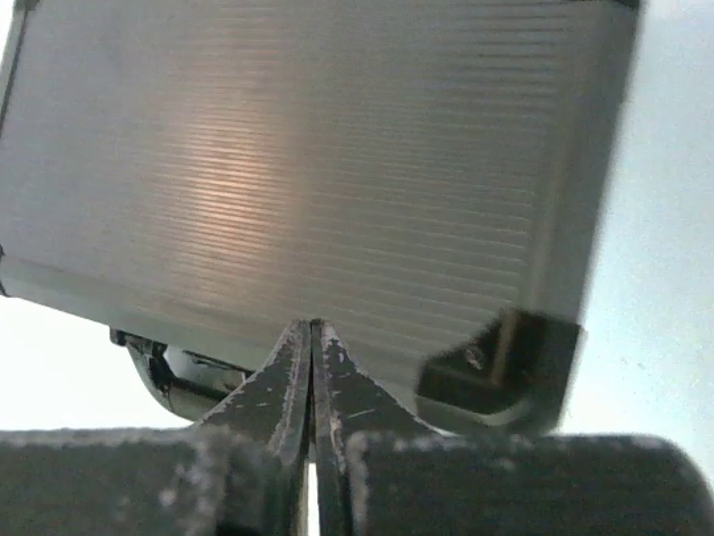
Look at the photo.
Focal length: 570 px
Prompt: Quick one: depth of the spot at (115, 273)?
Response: Approx. 26.3 centimeters

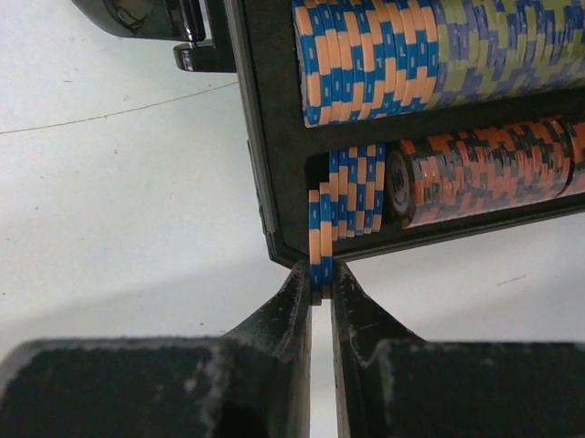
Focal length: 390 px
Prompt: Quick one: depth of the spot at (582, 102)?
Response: Approx. 15.0 centimeters

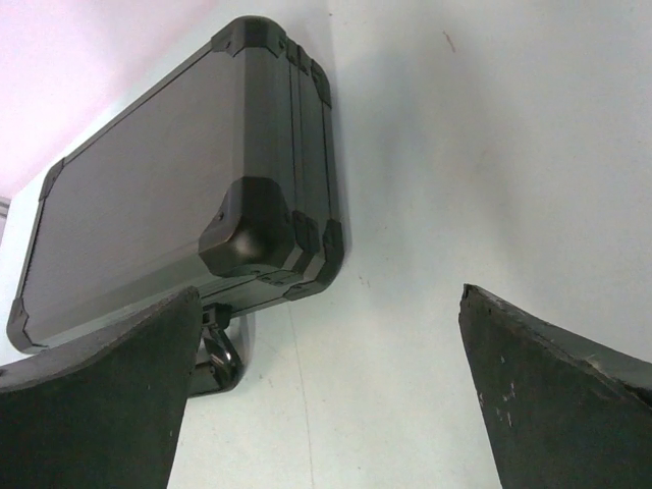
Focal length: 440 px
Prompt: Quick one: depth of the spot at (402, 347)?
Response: Approx. 27.1 centimeters

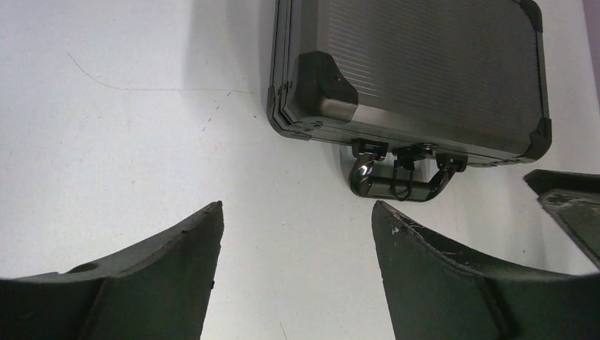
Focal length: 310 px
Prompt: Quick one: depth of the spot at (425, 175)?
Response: Approx. 40.9 centimeters

